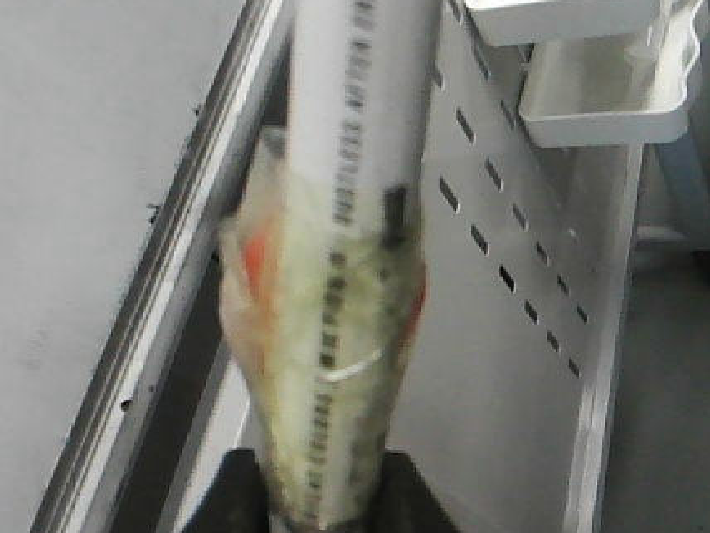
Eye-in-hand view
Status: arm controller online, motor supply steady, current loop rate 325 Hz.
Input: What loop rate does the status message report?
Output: 325 Hz
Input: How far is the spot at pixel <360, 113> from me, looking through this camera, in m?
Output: ~0.081 m.
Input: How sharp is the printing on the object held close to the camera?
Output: The printing is blurry and hard to read.
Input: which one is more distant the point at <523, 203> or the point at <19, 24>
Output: The point at <523, 203>.
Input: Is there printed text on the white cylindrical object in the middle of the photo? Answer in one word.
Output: Yes
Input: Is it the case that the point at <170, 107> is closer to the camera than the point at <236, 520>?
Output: No.
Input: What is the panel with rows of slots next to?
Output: The slotted panel is next to the white trays at the upper right.
